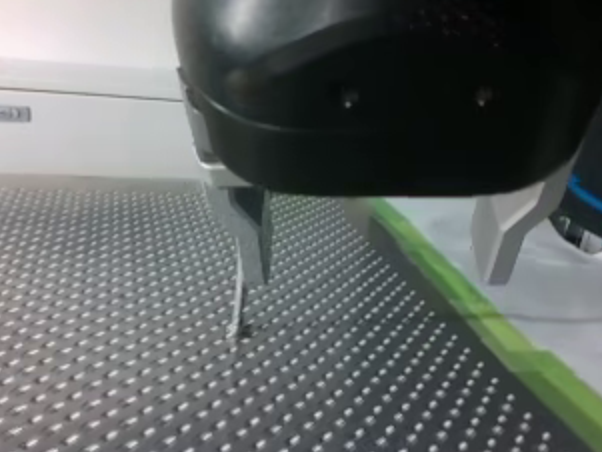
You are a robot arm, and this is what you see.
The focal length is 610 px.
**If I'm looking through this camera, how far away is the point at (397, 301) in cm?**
53.6

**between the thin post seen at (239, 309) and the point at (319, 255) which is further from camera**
point at (319, 255)

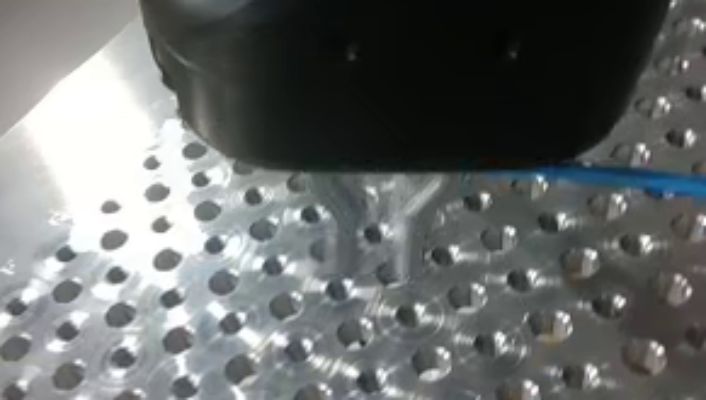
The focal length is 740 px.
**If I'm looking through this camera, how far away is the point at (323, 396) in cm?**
16.6

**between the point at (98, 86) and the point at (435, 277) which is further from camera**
point at (98, 86)

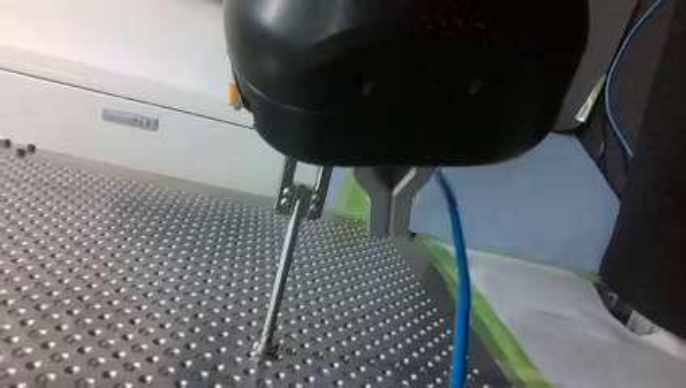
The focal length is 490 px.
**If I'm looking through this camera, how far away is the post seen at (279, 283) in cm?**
33.4

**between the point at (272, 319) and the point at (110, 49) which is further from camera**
point at (110, 49)

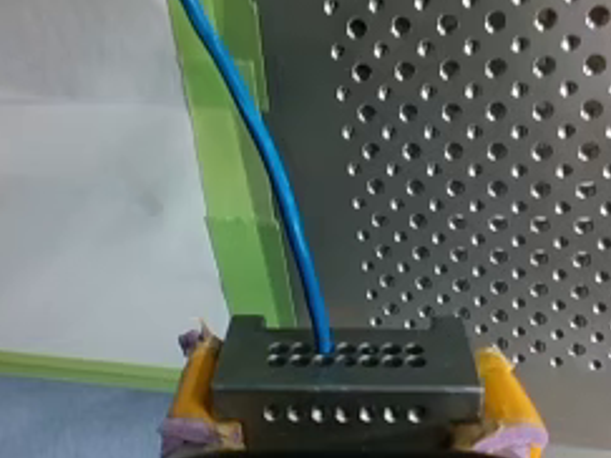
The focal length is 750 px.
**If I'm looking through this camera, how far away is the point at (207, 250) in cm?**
44.0

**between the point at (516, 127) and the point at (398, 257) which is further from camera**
point at (398, 257)

